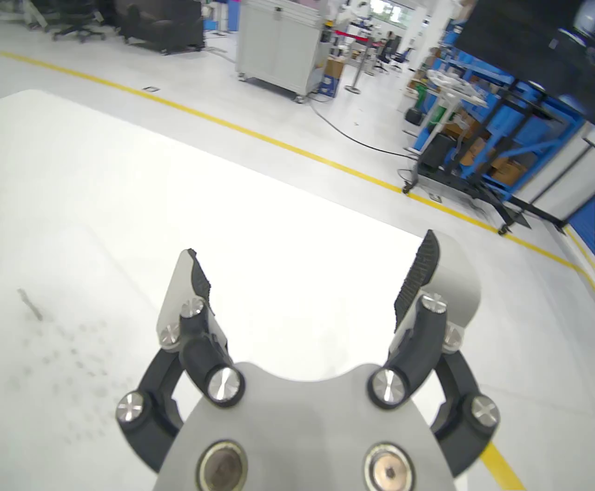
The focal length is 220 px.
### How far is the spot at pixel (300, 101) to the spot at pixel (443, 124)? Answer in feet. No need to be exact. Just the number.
6

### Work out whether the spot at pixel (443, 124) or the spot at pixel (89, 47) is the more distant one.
spot at pixel (89, 47)

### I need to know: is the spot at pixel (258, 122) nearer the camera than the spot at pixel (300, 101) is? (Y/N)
Y

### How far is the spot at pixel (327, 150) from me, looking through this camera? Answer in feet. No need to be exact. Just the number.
7

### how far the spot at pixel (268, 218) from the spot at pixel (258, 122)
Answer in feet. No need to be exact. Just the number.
7

